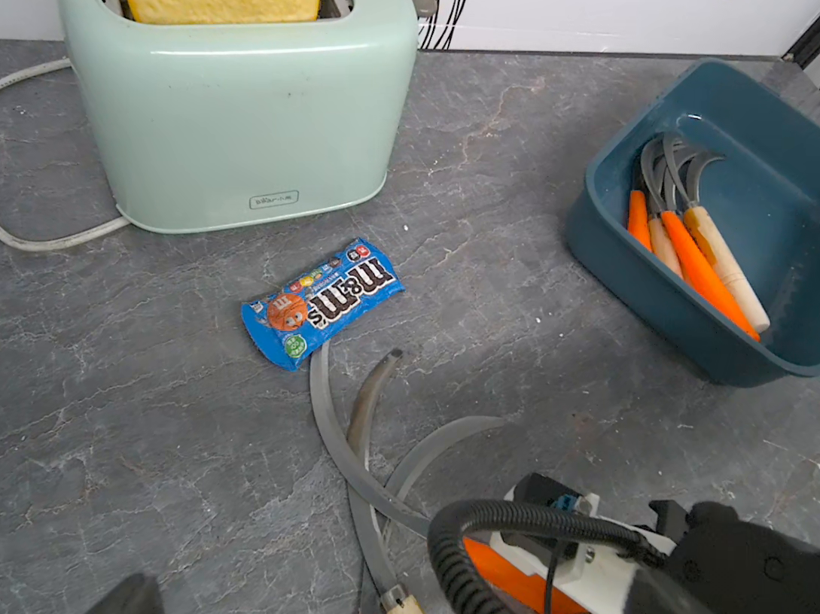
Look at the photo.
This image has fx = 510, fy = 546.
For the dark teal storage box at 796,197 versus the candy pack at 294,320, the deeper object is the dark teal storage box.
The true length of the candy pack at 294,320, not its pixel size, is 124 millimeters.
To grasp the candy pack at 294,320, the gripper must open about 53 millimeters.
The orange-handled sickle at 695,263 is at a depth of 466 millimeters.
